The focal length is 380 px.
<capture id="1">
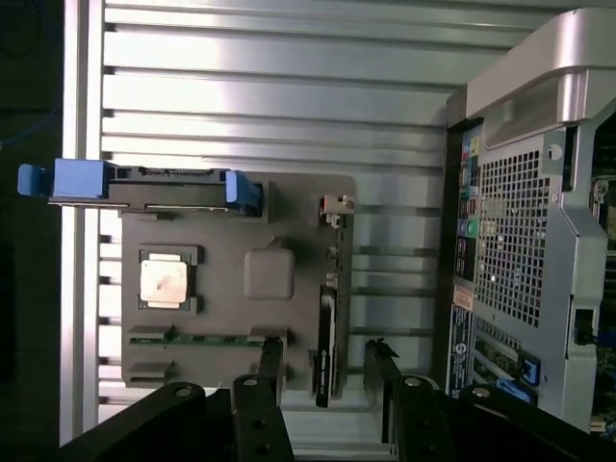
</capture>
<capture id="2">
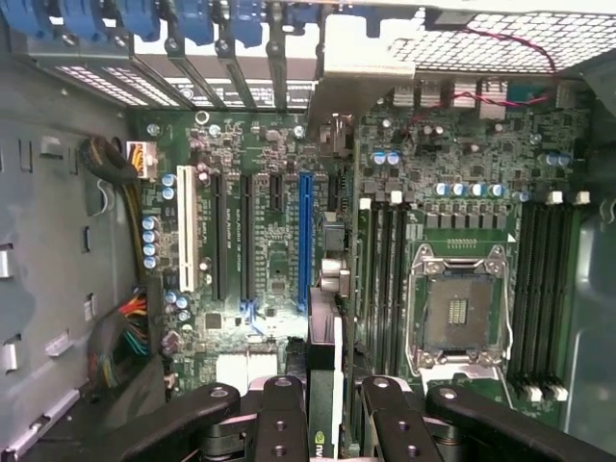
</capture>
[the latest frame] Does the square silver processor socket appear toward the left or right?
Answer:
right
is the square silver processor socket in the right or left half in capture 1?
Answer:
left
